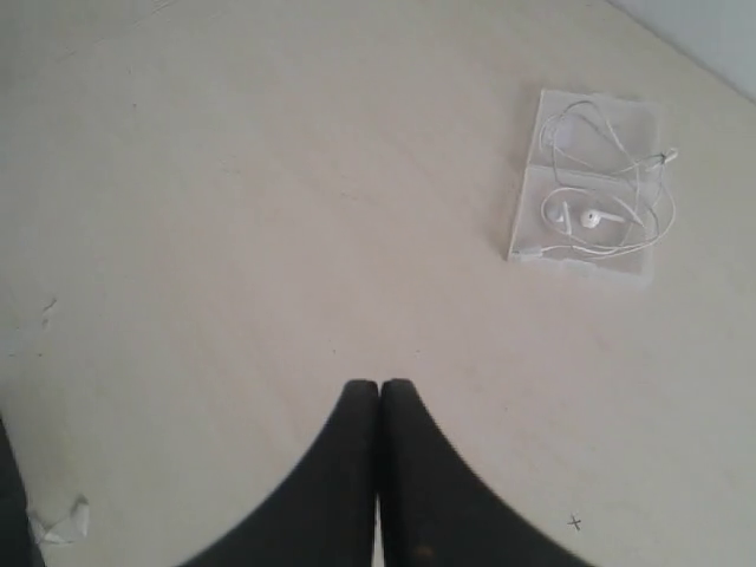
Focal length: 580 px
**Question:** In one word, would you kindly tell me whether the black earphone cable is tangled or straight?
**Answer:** White

**Question:** What's the distance to the case at 528,213 from the camera position?
**Answer:** The case at 528,213 sits about 52.0 cm away.

**Question:** Depth of the thing at 63,523 from the viewer?
**Answer:** Roughly 43.2 cm from the viewpoint.

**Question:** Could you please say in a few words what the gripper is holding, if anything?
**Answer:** Nothing; it's empty.

**Question:** Tell me how wide the case at 528,213 is.
**Answer:** Something like 12.7 cm.

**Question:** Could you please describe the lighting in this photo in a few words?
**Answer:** Soft and rather dim.

